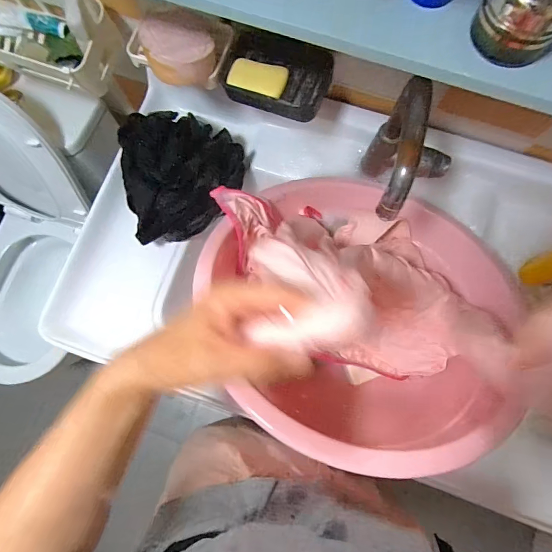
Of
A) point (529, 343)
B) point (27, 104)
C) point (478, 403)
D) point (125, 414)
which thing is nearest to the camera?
point (529, 343)

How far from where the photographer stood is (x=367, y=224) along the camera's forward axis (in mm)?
559

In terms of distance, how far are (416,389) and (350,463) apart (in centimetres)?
23.4

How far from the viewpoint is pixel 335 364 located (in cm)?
53.1

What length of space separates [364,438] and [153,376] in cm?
36.2

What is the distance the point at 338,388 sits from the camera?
1.733 feet

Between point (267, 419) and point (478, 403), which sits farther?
point (478, 403)

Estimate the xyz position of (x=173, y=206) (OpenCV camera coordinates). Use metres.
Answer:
(-0.152, -0.103, 0.532)

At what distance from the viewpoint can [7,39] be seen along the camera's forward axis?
0.609 metres

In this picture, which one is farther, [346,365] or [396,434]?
[346,365]

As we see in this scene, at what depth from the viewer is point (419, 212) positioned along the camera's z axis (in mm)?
565

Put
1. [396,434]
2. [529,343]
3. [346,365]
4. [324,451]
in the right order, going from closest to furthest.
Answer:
1. [529,343]
2. [324,451]
3. [396,434]
4. [346,365]

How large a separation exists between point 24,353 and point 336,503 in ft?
3.660

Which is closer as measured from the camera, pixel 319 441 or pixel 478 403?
pixel 319 441

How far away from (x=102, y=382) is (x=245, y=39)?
479 millimetres

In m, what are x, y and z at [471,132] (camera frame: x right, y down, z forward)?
(0.296, -0.217, 0.542)

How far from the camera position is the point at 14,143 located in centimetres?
74.7

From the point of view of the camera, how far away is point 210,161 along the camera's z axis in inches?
21.13

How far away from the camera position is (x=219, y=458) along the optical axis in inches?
16.97

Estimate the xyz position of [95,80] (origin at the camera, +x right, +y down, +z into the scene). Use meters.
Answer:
(-0.286, -0.309, 0.567)

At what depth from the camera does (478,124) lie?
1.749ft

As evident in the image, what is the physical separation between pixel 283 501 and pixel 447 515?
1.160ft

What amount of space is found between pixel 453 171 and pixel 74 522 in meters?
0.604
